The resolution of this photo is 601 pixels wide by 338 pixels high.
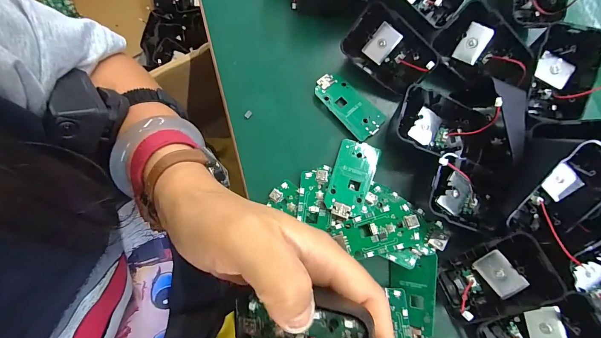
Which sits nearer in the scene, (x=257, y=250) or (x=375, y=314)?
(x=257, y=250)

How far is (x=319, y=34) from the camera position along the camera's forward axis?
267mm

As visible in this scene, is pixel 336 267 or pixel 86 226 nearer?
pixel 336 267

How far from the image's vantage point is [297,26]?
27.0 cm

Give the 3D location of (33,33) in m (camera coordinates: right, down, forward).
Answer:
(-0.164, -0.083, 0.184)

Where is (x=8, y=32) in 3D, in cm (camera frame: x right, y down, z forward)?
(-16.8, -7.8, 17.3)

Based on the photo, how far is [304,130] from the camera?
25.0 centimetres

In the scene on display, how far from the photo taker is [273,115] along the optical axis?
0.831 ft

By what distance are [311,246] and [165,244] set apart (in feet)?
0.604

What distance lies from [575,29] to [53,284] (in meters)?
0.374

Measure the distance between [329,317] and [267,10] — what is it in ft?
0.846

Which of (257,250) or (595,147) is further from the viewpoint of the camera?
(595,147)

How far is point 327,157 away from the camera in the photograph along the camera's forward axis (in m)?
0.244

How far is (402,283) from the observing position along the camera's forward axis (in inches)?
8.72

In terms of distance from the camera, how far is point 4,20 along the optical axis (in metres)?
0.169

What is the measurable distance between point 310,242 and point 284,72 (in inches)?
6.53

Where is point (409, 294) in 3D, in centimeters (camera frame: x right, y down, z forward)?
(7.9, 9.2, 21.8)

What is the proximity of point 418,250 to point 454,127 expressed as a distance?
0.099m

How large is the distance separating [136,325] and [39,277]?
116 millimetres

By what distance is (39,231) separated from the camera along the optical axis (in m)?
0.145

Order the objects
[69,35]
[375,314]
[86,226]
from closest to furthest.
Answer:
[375,314] → [86,226] → [69,35]

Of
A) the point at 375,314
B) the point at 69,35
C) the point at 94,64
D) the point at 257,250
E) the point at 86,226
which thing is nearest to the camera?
the point at 257,250

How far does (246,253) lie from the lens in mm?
116
